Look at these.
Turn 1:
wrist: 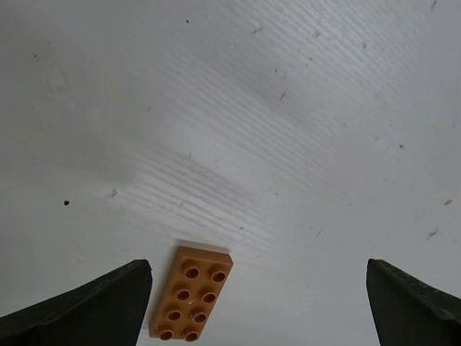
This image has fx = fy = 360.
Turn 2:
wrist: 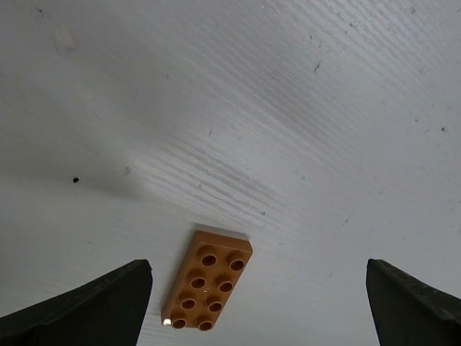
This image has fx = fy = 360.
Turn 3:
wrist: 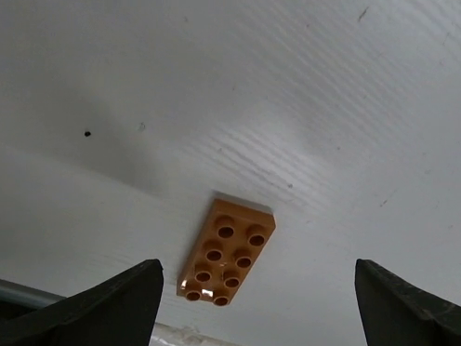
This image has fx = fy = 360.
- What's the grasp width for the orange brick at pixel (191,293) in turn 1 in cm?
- 3.2 cm
